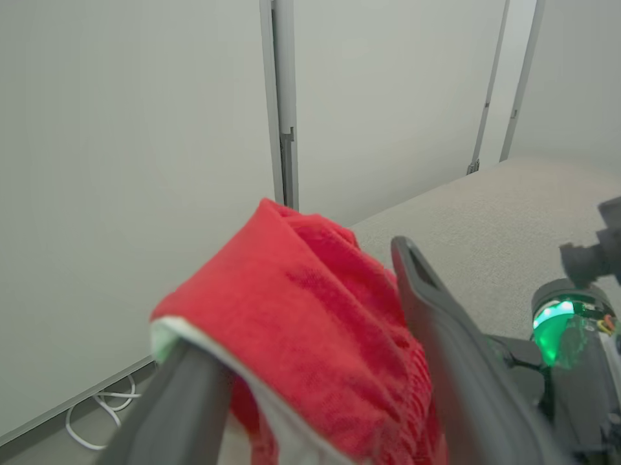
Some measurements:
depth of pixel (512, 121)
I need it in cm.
Looks like 120.2 cm.
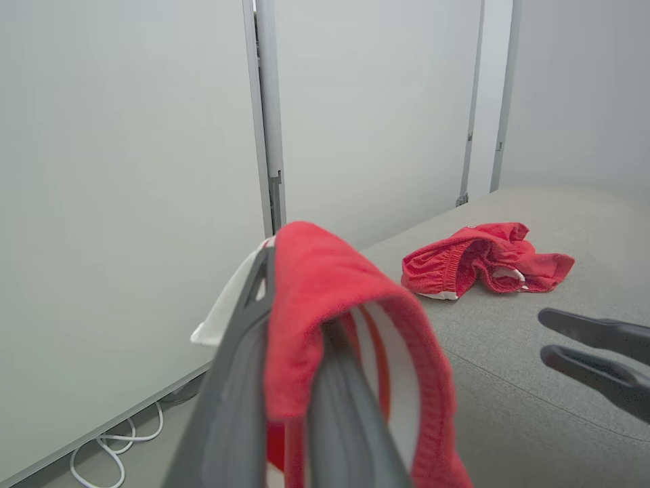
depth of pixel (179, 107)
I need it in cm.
Looks like 59.0 cm.
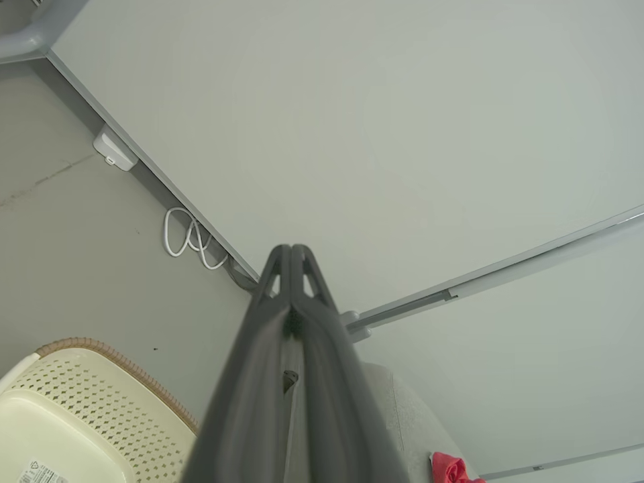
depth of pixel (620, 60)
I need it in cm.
Looks like 56.8 cm.
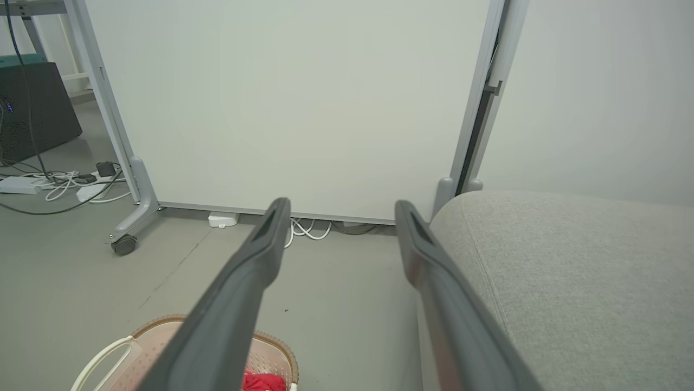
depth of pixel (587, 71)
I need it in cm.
Looks like 56.8 cm.
